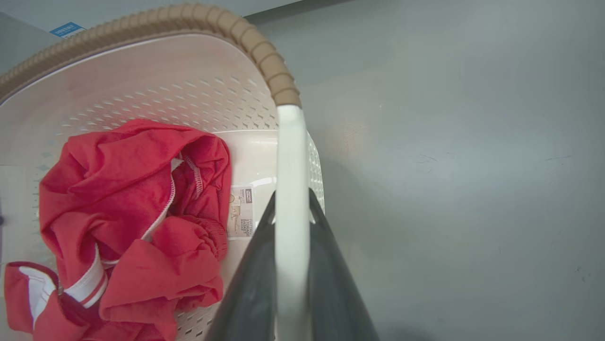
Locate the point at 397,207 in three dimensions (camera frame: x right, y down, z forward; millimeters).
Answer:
(133, 28, 325)

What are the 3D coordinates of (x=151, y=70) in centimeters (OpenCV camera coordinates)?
(-11.4, -8.8, 17.1)

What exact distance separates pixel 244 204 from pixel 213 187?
3.6cm

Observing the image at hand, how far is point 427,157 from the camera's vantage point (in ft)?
1.003

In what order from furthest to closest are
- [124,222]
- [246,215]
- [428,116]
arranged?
[428,116]
[246,215]
[124,222]

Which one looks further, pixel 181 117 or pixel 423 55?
pixel 423 55

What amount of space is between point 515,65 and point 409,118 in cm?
15.5

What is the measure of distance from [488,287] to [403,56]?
32.4 centimetres

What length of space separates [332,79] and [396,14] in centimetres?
14.2

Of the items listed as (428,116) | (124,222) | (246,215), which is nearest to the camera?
(124,222)

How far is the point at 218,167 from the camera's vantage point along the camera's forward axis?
24.4 centimetres

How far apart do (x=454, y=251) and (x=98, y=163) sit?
14.71 inches

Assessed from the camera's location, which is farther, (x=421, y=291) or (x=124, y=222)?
(x=421, y=291)

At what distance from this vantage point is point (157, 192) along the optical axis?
201mm

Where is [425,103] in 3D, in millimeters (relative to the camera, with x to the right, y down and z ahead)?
(174, -119, 325)

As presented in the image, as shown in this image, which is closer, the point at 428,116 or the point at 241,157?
the point at 241,157

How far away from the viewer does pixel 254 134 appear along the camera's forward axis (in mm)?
239

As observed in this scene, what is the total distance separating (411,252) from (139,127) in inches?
13.08

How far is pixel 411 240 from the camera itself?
0.997ft

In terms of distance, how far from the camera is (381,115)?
339mm

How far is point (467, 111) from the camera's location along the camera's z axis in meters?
0.302

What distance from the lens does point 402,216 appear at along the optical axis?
1.043 ft

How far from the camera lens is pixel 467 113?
0.984 feet
